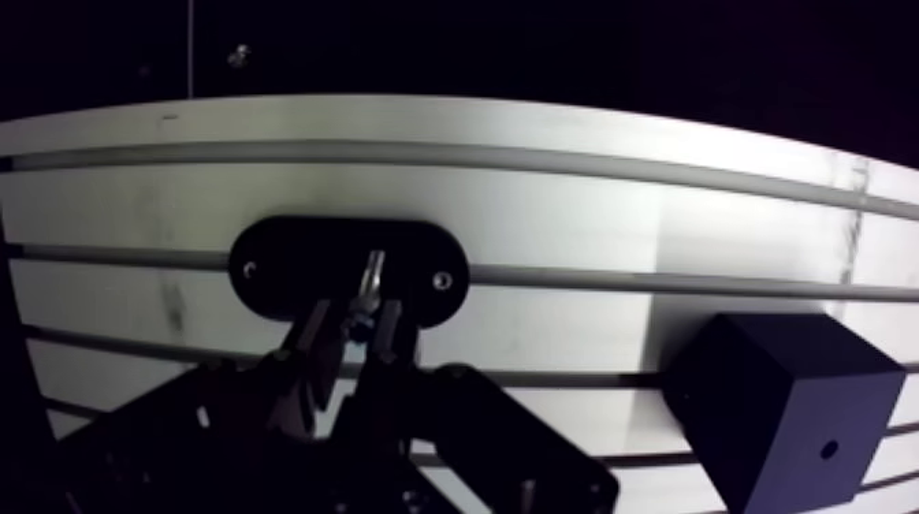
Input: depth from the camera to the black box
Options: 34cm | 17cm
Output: 17cm
